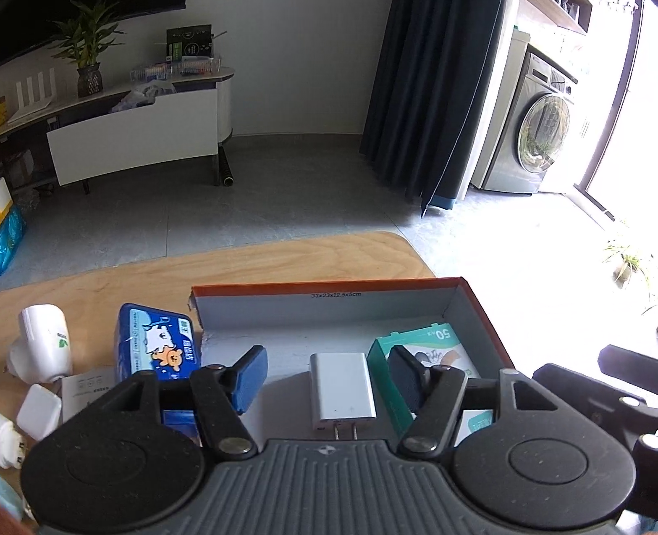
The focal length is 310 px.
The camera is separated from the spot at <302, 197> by 109 centimeters.
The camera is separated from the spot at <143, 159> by 80 centimeters.
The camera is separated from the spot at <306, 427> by 18 centimeters.
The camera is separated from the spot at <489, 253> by 102 centimeters.
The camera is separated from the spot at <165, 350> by 17 centimeters.
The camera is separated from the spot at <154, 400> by 7 centimeters.
